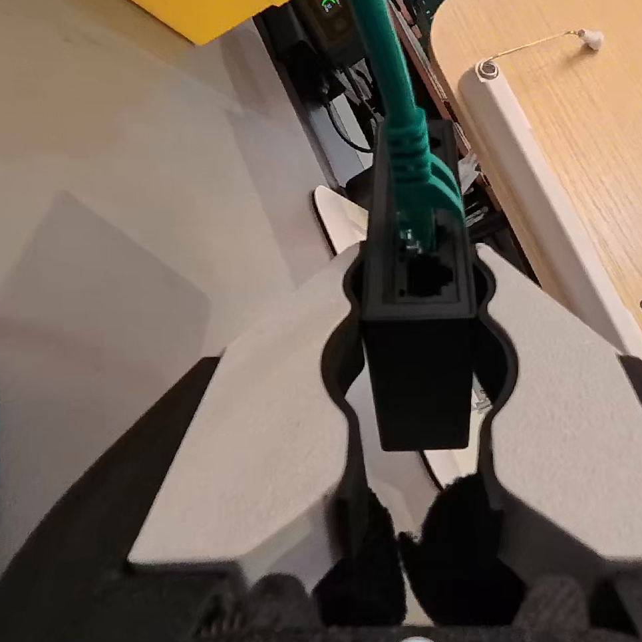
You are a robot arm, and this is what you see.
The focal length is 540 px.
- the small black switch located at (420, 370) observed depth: 116 mm
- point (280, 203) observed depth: 313 mm
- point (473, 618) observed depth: 98 mm
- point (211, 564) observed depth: 68 mm
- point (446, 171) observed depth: 110 mm
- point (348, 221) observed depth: 389 mm
